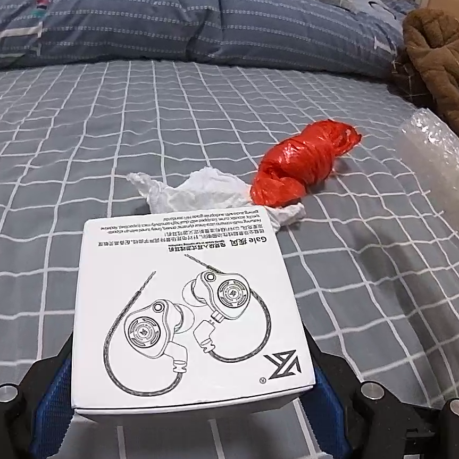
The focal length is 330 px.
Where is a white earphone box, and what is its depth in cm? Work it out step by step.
Position in the image: (188, 309)
Edges: (74, 320), (297, 305)
Size in the image = sqrt((297 - 74)**2 + (320 - 305)**2) = 224 px
True size ~ 6.9 cm
Depth = focal length * true size / size in the image = 330 * 6.9 / 224 = 10.2 cm
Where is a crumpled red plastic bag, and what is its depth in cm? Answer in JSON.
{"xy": [302, 160], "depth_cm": 27.7}
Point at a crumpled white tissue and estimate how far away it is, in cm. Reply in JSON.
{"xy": [191, 192], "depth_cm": 26.4}
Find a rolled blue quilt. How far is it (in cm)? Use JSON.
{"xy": [95, 27], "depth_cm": 56.7}
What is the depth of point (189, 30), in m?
0.602
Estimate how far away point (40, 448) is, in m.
0.061
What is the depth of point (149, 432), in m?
0.153
